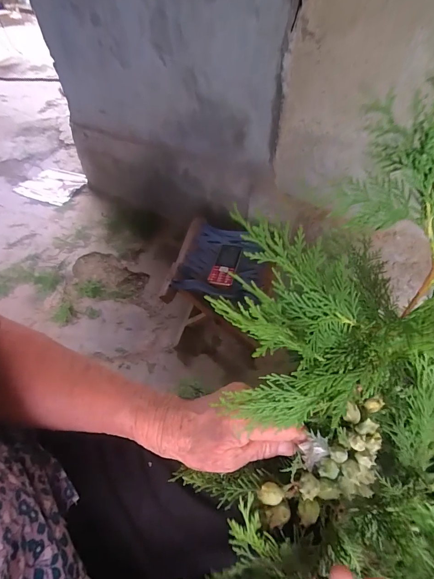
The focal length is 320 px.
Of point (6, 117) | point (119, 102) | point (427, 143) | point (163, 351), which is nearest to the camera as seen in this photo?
point (427, 143)

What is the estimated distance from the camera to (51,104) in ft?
6.424

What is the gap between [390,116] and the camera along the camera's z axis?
17.1 cm

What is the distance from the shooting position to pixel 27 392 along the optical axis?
262 millimetres

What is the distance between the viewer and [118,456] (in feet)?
0.941

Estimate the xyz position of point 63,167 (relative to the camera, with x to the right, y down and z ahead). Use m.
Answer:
(-0.699, -0.556, 1.472)

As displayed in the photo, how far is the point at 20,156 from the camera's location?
1.569m

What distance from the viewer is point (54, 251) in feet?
3.671

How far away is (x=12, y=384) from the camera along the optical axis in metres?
0.260

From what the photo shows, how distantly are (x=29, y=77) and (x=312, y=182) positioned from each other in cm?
233.3

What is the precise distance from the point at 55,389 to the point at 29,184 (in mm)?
1388

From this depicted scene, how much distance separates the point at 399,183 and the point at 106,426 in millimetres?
289

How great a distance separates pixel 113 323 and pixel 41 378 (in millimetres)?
660

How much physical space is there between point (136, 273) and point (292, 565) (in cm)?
91.3

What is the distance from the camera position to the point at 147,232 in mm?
1136

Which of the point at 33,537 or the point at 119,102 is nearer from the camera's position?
the point at 33,537

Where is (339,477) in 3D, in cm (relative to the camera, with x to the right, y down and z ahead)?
(9.8, 15.0, 25.2)

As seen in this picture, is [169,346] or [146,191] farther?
[146,191]

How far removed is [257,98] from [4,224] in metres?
1.025

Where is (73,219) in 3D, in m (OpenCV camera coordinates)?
(-0.546, -0.267, 1.226)

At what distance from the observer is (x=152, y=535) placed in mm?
265

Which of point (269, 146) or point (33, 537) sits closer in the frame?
point (33, 537)

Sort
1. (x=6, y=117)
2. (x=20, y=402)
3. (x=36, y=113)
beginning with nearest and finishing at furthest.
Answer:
1. (x=20, y=402)
2. (x=6, y=117)
3. (x=36, y=113)
